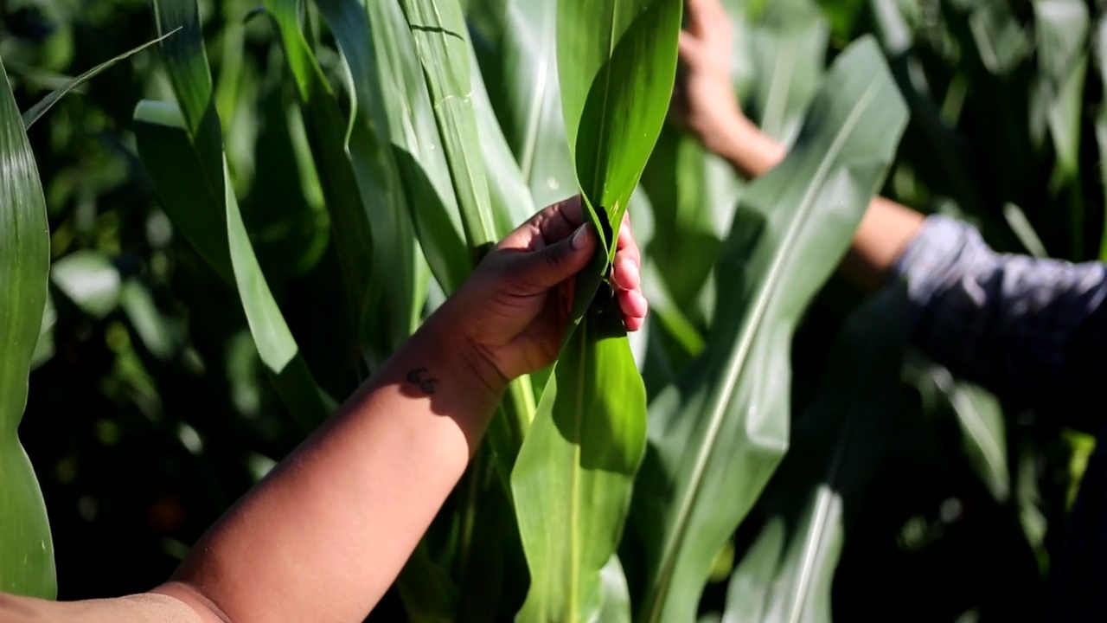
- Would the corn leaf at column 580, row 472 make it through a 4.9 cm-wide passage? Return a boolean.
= False
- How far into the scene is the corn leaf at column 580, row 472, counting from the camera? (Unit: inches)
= 43.0
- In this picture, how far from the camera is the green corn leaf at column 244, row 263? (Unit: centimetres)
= 108.9
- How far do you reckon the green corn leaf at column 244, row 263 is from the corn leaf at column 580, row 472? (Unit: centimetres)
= 29.1
